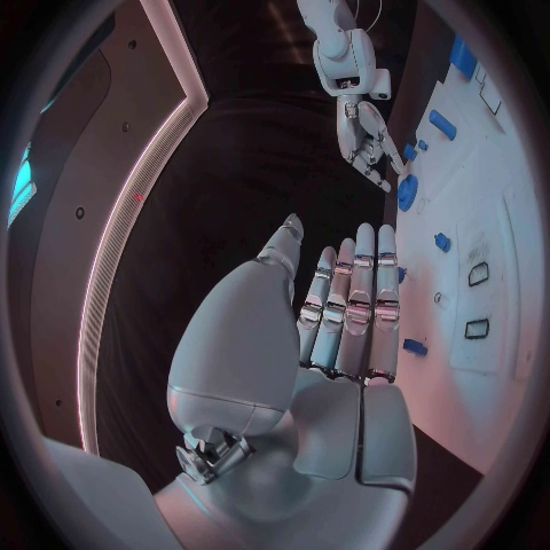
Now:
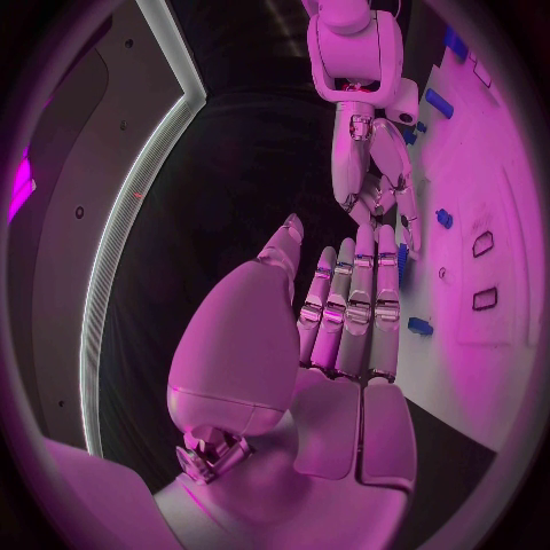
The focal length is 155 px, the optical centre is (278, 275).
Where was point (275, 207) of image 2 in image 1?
[275, 215]
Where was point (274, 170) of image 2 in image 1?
[275, 177]
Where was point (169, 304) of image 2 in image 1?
[168, 308]
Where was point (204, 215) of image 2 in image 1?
[204, 221]
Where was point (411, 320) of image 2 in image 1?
[407, 341]
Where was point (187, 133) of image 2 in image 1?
[188, 136]
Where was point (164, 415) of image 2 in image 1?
[162, 418]
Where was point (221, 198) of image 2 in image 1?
[222, 204]
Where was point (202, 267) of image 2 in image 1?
[201, 273]
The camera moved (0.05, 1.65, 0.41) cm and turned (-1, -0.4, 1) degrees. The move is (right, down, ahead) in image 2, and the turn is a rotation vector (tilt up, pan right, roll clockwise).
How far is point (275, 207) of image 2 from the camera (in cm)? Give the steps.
Match in image 1: (275, 215)
Lens distortion: too large to triangulate
Depth ≈ 67.5 cm
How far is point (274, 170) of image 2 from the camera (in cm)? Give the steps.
Match in image 1: (275, 177)
Lens distortion: too large to triangulate
Depth ≈ 71.5 cm
